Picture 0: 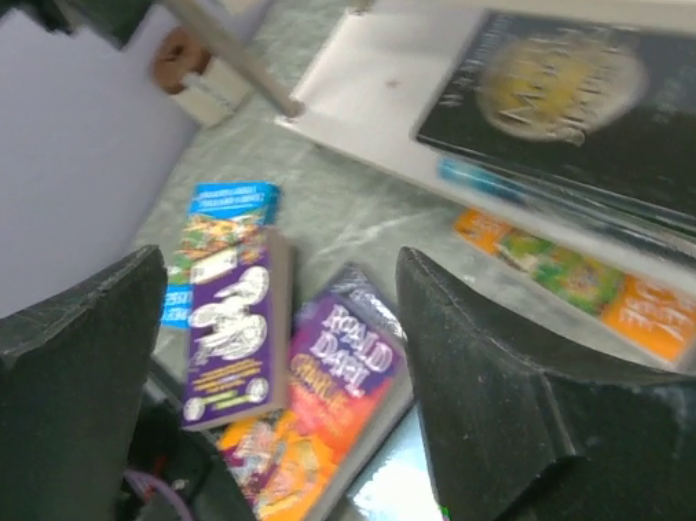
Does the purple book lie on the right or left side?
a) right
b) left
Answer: b
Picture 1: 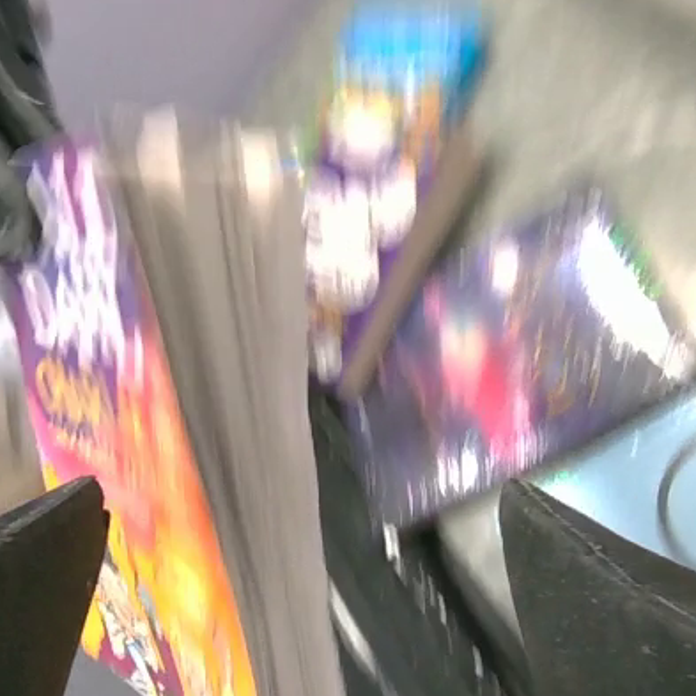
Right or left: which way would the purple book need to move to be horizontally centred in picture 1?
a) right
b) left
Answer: b
